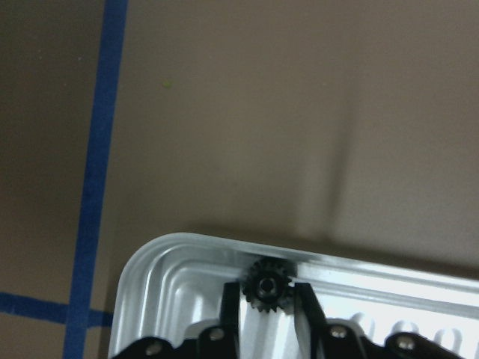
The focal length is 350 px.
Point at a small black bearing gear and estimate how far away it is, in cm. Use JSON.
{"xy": [266, 289], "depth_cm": 14.7}
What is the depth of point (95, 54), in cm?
15.4
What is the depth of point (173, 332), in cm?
16.2
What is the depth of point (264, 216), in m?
0.16
